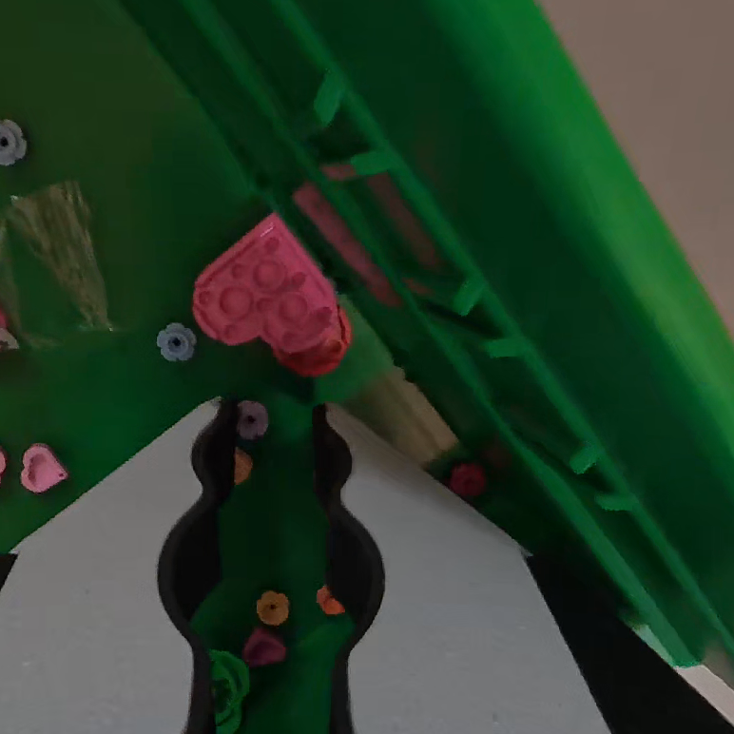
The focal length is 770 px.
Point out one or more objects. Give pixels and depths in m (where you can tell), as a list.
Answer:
- small lilac flower stud (251, 418)
- pink heart plate (267, 296): 0.146 m

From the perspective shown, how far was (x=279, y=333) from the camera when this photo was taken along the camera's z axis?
147 mm

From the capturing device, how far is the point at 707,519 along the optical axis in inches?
2.97

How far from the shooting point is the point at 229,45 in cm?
9.5

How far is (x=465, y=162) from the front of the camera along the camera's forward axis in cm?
6.6

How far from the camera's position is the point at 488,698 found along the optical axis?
74 millimetres

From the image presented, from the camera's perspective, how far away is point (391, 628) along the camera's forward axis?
0.082 metres

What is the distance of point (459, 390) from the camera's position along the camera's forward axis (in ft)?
0.405
